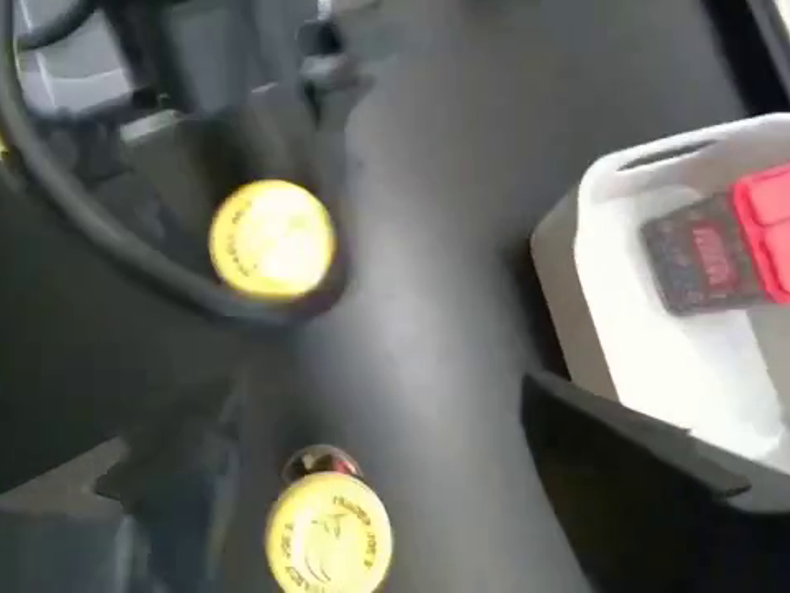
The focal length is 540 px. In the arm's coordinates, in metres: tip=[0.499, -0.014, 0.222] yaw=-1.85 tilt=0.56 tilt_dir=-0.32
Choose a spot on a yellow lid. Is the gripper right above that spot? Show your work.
Yellow lid: pixel (328, 534)
Where the gripper would land: (348, 406)
Error right in the image ≈ -0.013 m
Error up in the image ≈ -0.053 m
Image right, in the arm's axes = (cos(yaw), sin(yaw)) = (cos(-1.85), sin(-1.85)) = (-0.276, -0.961)
Image up, in the arm's axes = (-sin(yaw), cos(yaw)) = (0.961, -0.276)
Move = error right × image right + error up × image up = -0.013 × (-0.276, -0.961) + (-0.053) × (0.961, -0.276) = (-0.047, 0.027) m
New position = tip + move = (0.499, -0.014) + (-0.047, 0.027) = (0.452, 0.013) m
Length of the move = √((-0.047)² + 0.027²) = 0.054 m
Lined up (within 0.02 m)? 0.054 ≥ 0.02, so no
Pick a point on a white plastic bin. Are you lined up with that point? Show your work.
White plastic bin: pixel (743, 376)
Where the gripper would land: (348, 406)
Error right in the image ≈ 0.255 m
Error up in the image ≈ 0.019 m
Image right, in the arm's axes = (cos(yaw), sin(yaw)) = (cos(-1.85), sin(-1.85)) = (-0.276, -0.961)
Image up, in the arm's axes = (-sin(yaw), cos(yaw)) = (0.961, -0.276)
Move = error right × image right + error up × image up = 0.255 × (-0.276, -0.961) + 0.019 × (0.961, -0.276) = (-0.052, -0.250) m
New position = tip + move = (0.499, -0.014) + (-0.052, -0.250) = (0.447, -0.264) m
Length of the move = √((-0.052)² + (-0.250)²) = 0.255 m
Lined up (within 0.02 m)? 0.255 ≥ 0.02, so no
